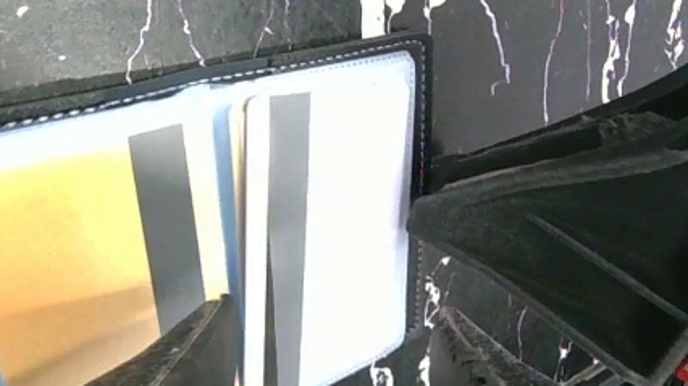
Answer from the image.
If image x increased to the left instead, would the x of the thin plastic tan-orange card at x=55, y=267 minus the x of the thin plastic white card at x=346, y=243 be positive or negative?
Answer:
positive
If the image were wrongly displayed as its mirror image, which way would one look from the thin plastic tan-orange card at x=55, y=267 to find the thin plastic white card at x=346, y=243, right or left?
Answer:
left
